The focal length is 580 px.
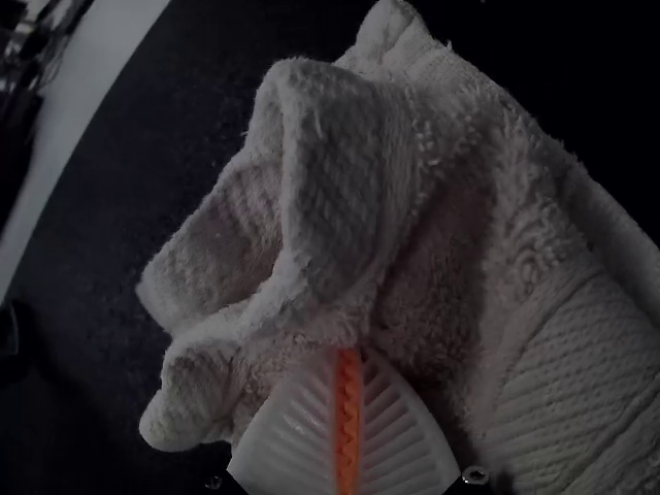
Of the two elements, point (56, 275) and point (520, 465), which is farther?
point (56, 275)

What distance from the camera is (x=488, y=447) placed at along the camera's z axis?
0.326ft

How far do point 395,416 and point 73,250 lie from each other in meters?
0.28

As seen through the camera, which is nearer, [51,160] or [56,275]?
[56,275]

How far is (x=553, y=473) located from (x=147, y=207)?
0.22 m

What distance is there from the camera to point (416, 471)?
0.325ft

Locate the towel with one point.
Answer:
[340,175]

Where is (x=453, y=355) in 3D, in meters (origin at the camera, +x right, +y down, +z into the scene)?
(0.024, 0.020, 0.113)

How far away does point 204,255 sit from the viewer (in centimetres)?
13.2

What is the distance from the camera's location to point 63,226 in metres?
0.36

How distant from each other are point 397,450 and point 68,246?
30.2cm

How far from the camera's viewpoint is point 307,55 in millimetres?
201

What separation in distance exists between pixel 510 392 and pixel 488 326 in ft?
0.05

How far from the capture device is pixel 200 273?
13.3cm

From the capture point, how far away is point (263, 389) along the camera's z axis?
0.13m

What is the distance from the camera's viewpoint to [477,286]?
0.11m

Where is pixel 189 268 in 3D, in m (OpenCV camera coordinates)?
(-0.036, 0.003, 0.134)

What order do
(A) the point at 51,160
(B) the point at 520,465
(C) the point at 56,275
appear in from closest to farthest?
(B) the point at 520,465, (C) the point at 56,275, (A) the point at 51,160
